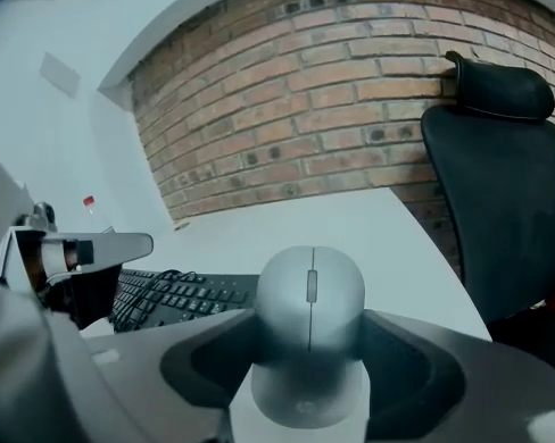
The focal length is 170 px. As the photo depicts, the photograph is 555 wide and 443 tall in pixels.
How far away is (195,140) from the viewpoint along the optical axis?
0.560 metres

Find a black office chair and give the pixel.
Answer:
(502,184)

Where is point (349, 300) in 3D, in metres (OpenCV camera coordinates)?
(0.036, 0.041, 0.077)

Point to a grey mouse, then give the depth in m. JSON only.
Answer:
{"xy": [309, 295], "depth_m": 0.078}

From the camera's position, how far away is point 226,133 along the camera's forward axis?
513 millimetres

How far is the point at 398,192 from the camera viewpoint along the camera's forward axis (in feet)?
1.353

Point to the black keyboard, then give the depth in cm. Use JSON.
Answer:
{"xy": [179, 291], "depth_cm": 21.6}

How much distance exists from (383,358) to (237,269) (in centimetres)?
25.4

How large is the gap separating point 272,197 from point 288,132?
0.666 ft

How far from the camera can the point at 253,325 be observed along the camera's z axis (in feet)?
0.269

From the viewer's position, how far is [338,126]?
402 mm

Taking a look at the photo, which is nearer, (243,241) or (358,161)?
(243,241)

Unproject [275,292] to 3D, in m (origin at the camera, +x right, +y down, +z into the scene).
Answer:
(-0.002, 0.036, 0.084)

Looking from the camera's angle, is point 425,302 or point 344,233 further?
point 344,233

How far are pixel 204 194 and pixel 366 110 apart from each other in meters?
0.601

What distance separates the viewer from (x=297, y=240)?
1.008ft

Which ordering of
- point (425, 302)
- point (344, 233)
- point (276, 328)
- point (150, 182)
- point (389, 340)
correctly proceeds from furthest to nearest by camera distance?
point (150, 182)
point (344, 233)
point (425, 302)
point (276, 328)
point (389, 340)

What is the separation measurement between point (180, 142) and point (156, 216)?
0.345 meters

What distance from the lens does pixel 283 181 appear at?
520 millimetres

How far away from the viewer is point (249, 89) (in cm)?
43.3
